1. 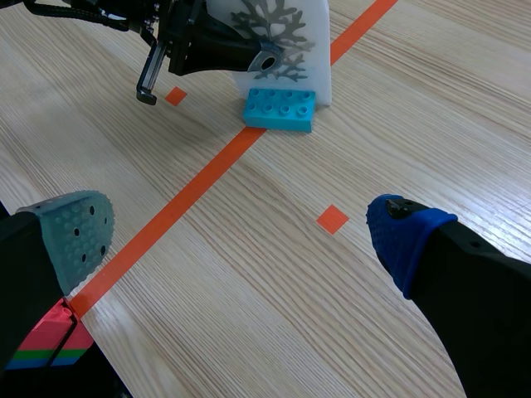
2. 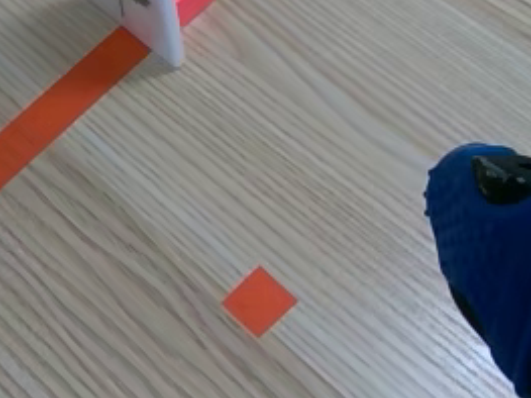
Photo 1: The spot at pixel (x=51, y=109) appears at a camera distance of 38.0cm.
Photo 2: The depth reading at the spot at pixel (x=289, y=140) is 32.4cm.
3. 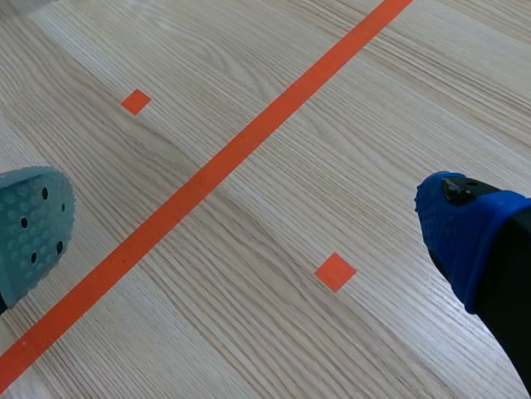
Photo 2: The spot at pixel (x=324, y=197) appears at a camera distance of 31.5cm.
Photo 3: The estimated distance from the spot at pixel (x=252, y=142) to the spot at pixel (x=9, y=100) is 22.8cm.
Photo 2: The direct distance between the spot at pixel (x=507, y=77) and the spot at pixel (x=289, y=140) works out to 9.6cm.
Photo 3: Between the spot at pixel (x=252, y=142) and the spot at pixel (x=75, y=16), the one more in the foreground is the spot at pixel (x=252, y=142).
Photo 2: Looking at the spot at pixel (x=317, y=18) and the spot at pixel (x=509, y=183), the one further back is the spot at pixel (x=317, y=18).
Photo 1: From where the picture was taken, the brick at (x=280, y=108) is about 30.6cm away.
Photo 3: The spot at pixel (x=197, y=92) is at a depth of 37.1cm.
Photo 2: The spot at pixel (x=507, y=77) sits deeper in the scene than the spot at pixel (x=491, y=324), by 23.4cm.
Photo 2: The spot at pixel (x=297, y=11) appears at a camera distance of 34.9cm.
